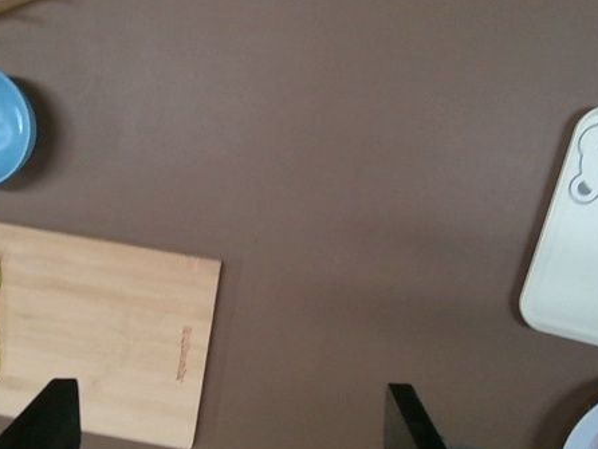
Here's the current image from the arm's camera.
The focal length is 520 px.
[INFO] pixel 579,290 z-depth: 62.3 centimetres.
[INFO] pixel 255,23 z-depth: 57.9 centimetres.
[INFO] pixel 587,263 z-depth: 62.0 centimetres.
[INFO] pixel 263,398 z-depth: 63.3 centimetres.
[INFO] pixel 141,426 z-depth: 62.3 centimetres.
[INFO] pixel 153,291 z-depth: 60.4 centimetres.
